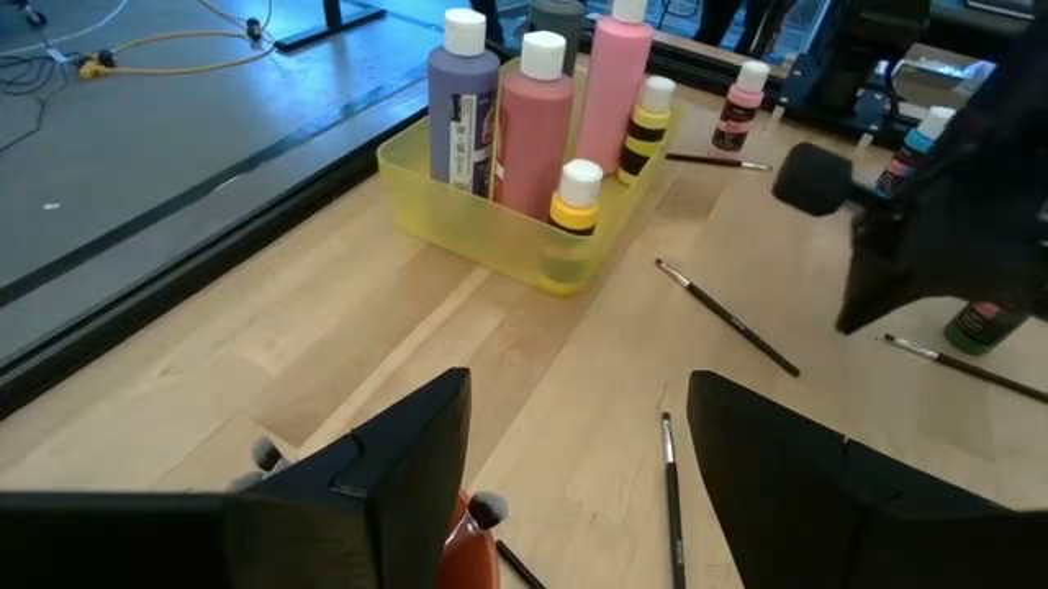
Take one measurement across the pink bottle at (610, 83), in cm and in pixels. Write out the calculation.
Real span ≈ 4.6 cm
Edge pixels: (589, 79), (639, 89)
Apparent span = √((639 − 589)² + (89 − 79)²) = 51 px
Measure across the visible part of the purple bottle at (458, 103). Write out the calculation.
Real span ≈ 4.6 cm
Edge pixels: (429, 103), (495, 103)
Apparent span = 495 − 429 = 66 px
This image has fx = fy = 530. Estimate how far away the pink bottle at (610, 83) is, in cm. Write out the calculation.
Depth = focal length × real span / apparent span = 530 × 4.6 / 51 = 47.8 cm
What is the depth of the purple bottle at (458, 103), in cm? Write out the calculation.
Depth = focal length × real span / apparent span = 530 × 4.6 / 66 = 36.9 cm
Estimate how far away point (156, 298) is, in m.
0.348
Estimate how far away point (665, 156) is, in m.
0.566
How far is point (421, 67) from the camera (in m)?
2.589
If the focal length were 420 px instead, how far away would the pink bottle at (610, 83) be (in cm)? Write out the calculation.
Depth = focal length × real span / apparent span = 420 × 4.6 / 51 = 37.9 cm
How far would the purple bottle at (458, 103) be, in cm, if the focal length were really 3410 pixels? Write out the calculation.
Depth = focal length × real span / apparent span = 3410 × 4.6 / 66 = 237.7 cm
